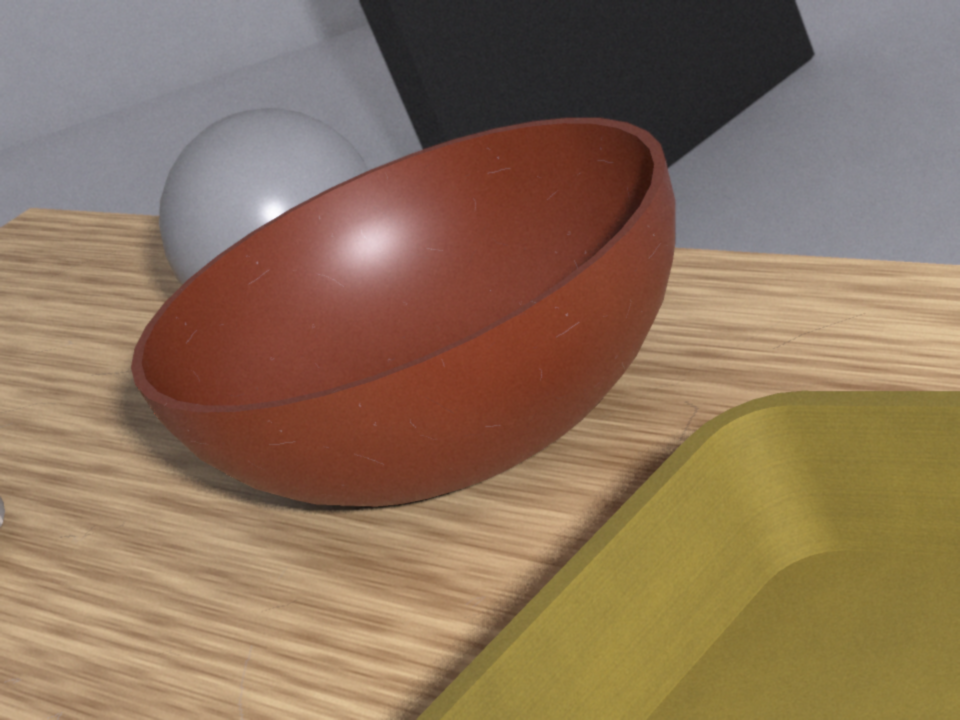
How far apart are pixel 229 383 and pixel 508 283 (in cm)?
8.3

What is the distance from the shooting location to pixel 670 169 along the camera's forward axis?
2623 mm

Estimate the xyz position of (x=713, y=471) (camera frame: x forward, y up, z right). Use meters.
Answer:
(0.564, -0.023, 0.049)

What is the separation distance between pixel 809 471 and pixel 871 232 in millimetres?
1767

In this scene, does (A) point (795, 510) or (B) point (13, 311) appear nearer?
(A) point (795, 510)

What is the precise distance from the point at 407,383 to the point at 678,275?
0.477ft

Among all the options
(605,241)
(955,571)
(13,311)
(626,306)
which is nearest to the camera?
(955,571)

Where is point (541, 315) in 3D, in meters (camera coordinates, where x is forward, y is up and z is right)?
(0.628, 0.010, 0.014)

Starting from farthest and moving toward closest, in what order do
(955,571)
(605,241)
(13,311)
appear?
(13,311) → (605,241) → (955,571)

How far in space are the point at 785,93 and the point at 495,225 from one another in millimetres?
1970

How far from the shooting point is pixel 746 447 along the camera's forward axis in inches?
22.40

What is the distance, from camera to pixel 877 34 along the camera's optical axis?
2.732 metres

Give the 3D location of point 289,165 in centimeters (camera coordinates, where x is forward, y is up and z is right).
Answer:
(78.7, 5.7, -5.5)

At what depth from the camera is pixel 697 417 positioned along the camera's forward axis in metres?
0.666

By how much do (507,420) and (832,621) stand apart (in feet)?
0.378

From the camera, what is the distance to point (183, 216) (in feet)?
2.600

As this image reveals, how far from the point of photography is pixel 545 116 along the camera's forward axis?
2518 mm

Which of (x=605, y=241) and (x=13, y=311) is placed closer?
(x=605, y=241)

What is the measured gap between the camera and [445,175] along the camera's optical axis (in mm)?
753

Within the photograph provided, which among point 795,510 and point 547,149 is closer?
point 795,510

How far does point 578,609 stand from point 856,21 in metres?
2.321

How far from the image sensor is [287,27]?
3.496 m

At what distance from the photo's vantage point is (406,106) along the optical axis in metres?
2.463
